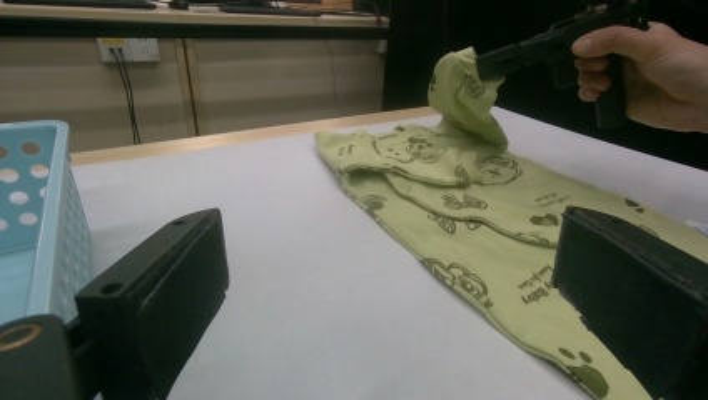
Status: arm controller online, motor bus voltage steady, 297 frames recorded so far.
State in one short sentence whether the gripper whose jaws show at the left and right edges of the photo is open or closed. The gripper is open.
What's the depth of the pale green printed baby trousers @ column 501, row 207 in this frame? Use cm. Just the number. 33
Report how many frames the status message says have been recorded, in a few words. 297 frames
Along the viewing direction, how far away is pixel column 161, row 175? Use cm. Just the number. 35
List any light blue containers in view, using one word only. Basket
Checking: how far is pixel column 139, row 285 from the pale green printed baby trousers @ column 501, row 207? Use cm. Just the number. 32
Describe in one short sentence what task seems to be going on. Someone seems to be folding or arranging a green printed garment on a table using a black hand-held tool.
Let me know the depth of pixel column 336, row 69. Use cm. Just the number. 164
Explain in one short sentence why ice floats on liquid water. Ice floats because it is less dense than liquid water.
